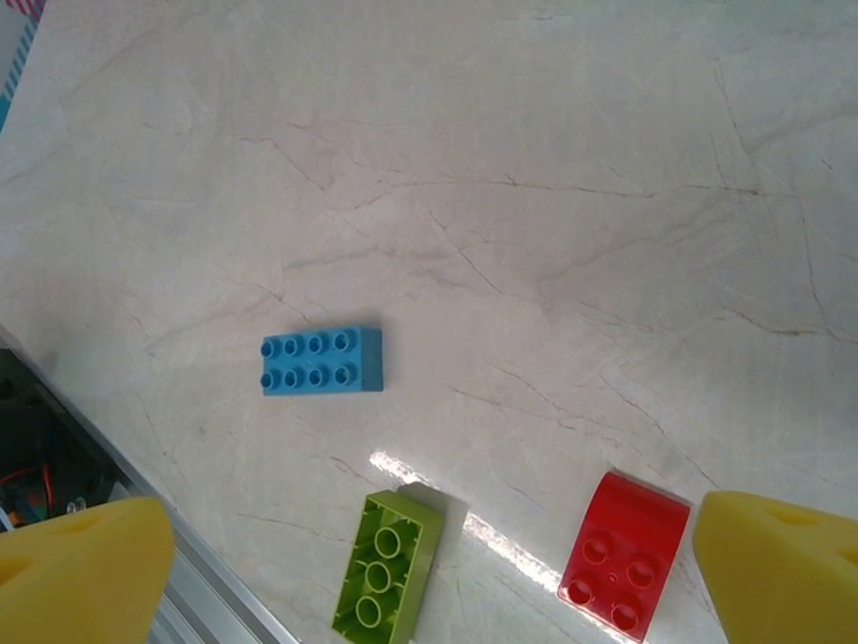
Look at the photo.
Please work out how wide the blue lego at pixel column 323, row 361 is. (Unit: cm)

3.0 cm

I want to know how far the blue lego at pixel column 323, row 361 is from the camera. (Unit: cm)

26.1 cm

